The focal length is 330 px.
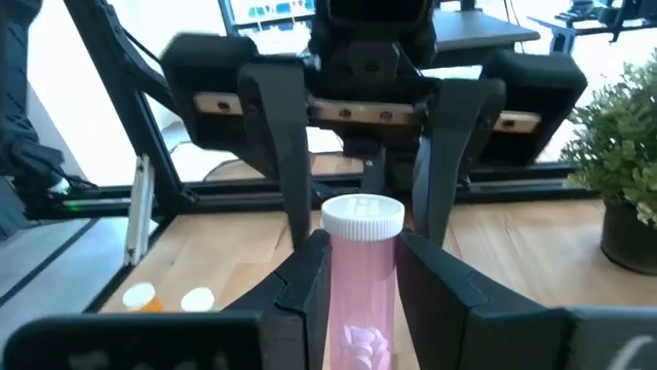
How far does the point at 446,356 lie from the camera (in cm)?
6.9

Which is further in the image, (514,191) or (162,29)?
(162,29)

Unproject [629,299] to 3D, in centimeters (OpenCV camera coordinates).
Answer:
(28.1, 10.9, 31.6)

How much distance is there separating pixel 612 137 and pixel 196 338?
1.164 ft

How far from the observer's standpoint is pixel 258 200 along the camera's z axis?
1.706 feet

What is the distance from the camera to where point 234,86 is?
150mm

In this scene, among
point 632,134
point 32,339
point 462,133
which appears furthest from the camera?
point 632,134

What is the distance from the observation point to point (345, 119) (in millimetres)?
168

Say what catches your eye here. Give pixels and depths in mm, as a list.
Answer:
- pink bottle (361, 278): 101 mm

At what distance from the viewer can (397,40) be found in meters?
0.153

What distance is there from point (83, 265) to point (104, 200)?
0.527 ft

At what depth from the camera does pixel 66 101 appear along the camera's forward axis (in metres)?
2.039

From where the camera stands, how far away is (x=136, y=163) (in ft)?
1.590

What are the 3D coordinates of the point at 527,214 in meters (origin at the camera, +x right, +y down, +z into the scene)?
(0.253, 0.038, 0.437)

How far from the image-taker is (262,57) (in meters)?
0.147

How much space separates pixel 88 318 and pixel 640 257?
1.459ft

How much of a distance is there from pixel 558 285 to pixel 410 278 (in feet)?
1.101

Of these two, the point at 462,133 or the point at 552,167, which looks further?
the point at 552,167
